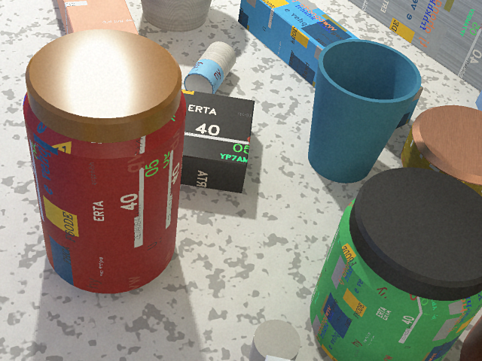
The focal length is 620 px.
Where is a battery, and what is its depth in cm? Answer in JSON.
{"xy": [211, 68], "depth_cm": 49.2}
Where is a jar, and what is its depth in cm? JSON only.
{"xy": [401, 269], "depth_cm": 28.3}
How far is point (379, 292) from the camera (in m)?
0.295
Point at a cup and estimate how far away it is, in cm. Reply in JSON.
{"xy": [352, 116], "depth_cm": 40.4}
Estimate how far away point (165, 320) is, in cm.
36.2
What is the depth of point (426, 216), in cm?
30.7
